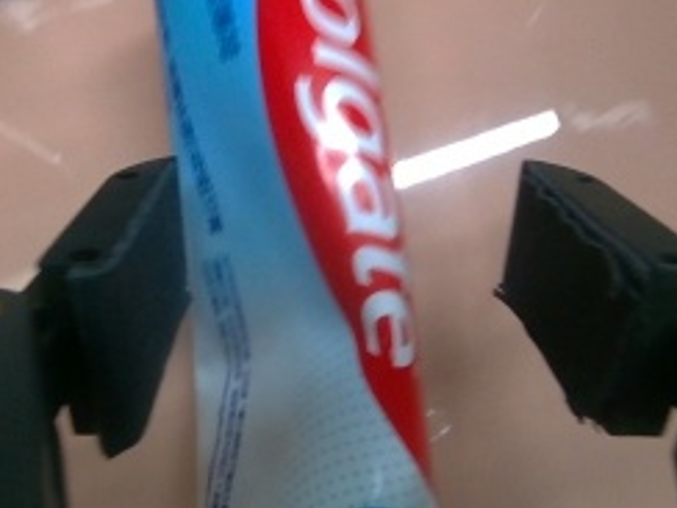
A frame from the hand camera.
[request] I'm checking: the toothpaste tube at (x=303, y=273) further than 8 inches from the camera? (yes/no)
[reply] no
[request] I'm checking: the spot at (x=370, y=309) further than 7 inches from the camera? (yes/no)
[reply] no
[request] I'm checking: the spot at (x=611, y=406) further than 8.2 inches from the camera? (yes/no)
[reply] no
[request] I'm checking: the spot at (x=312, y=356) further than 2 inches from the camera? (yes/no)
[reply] yes
